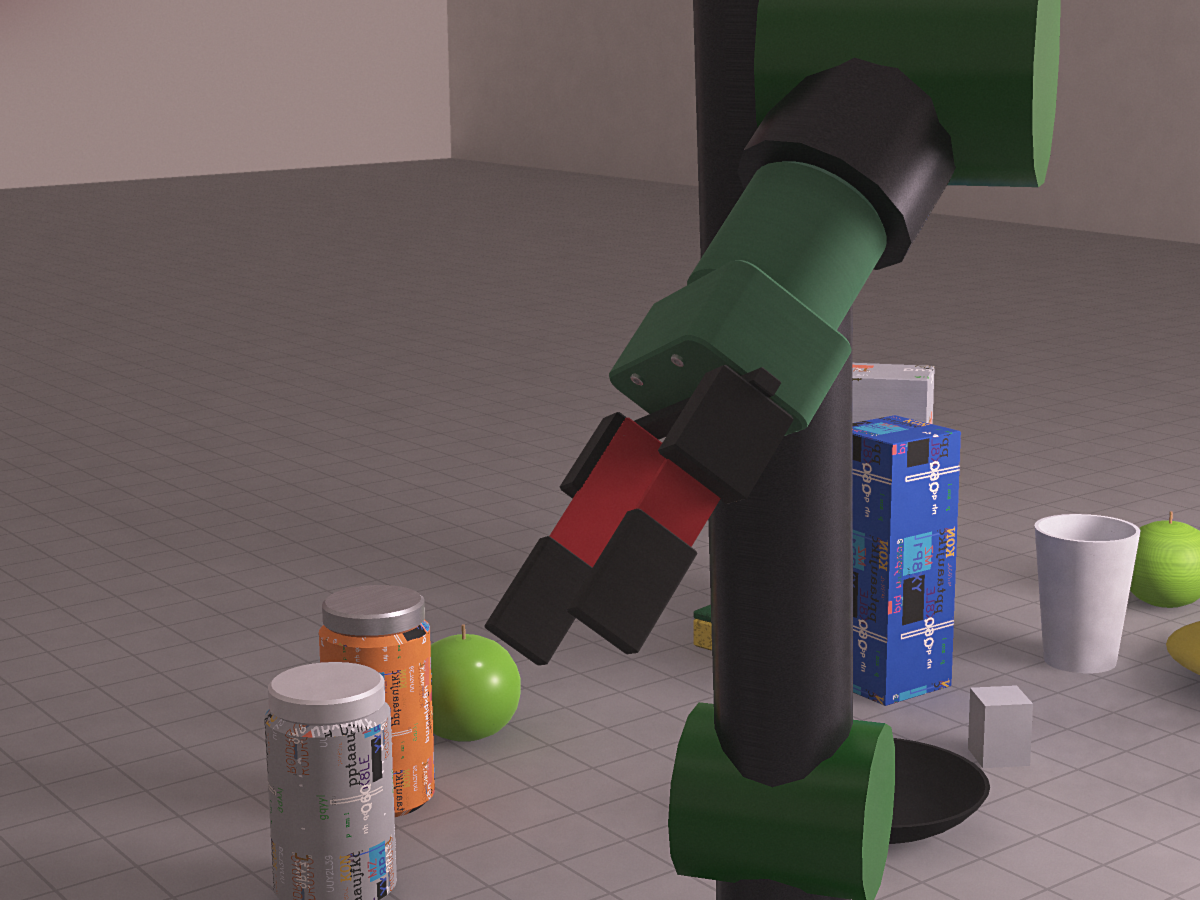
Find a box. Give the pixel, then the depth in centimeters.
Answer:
[903,557], 137.1 centimeters

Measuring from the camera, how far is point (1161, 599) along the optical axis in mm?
1583

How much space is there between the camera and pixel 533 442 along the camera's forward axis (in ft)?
7.279

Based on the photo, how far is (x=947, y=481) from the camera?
1384 mm

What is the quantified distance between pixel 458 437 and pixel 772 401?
5.487 feet

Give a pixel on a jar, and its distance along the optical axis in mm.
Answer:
(330,783), 1056 mm

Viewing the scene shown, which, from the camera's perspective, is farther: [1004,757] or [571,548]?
[1004,757]

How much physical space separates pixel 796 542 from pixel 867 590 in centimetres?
53.3

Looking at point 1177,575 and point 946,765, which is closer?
point 946,765

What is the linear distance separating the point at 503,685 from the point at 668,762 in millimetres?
125

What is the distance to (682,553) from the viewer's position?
1.890ft

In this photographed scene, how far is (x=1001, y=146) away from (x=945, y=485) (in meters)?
0.752

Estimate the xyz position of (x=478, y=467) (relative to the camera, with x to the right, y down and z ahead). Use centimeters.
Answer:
(-13.5, 1.9, 210.4)

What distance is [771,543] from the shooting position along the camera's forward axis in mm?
869

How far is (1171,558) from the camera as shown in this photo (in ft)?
5.148

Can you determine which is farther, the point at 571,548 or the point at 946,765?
the point at 946,765

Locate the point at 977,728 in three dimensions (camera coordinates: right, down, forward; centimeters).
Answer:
(25.7, 19.0, 128.7)

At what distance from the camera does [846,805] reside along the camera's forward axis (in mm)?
899

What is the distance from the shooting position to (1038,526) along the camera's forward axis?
1.460m
